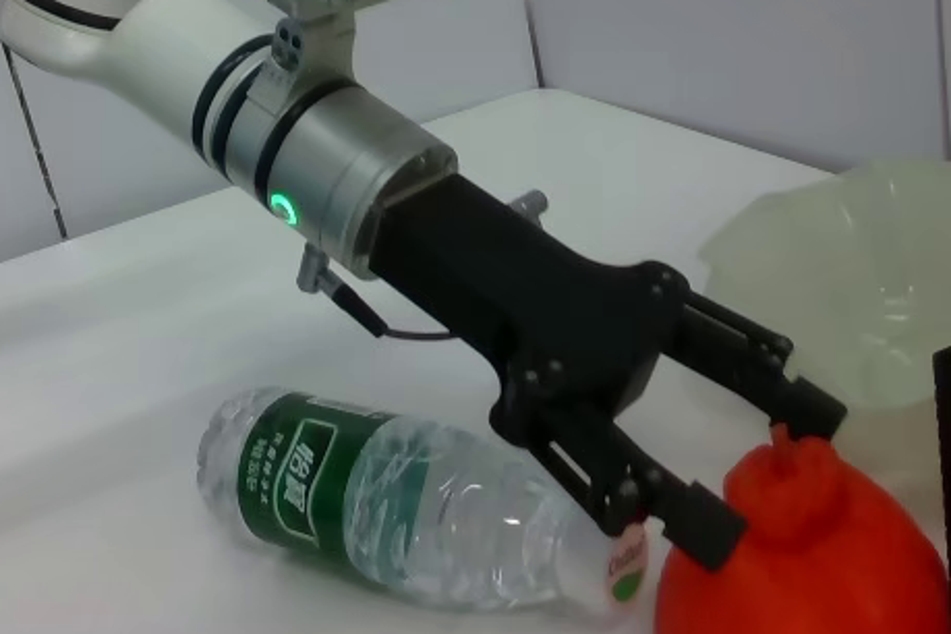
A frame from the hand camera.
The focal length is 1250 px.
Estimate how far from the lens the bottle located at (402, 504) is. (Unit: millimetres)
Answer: Somewhere near 441 mm.
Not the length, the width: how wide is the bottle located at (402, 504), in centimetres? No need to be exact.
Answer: roughly 6 cm
